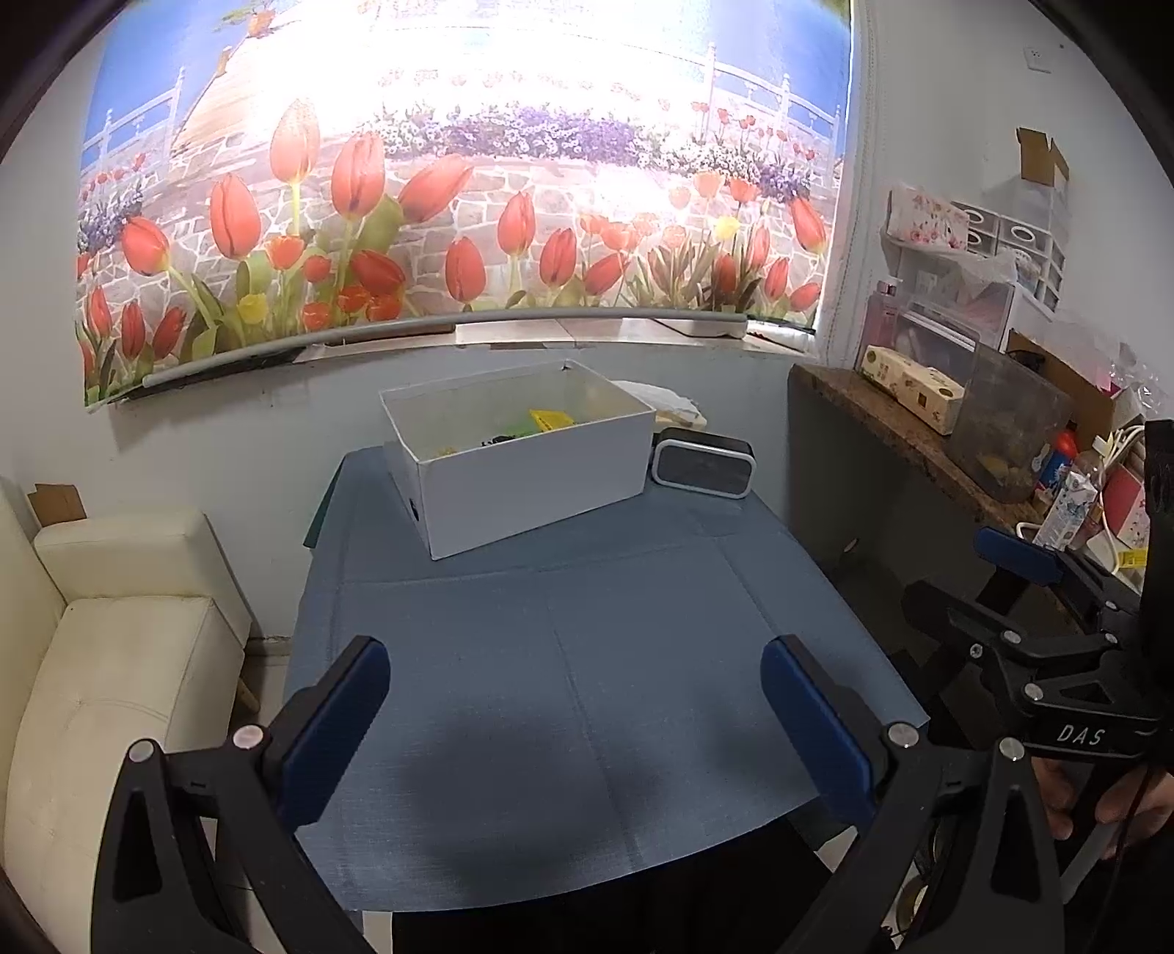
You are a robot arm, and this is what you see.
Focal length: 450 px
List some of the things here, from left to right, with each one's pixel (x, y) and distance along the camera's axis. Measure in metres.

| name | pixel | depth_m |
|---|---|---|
| white cardboard box | [461, 494] | 0.433 |
| yellow plastic object | [547, 420] | 0.563 |
| black and white speaker | [704, 462] | 0.578 |
| clear plastic bottle | [882, 312] | 0.753 |

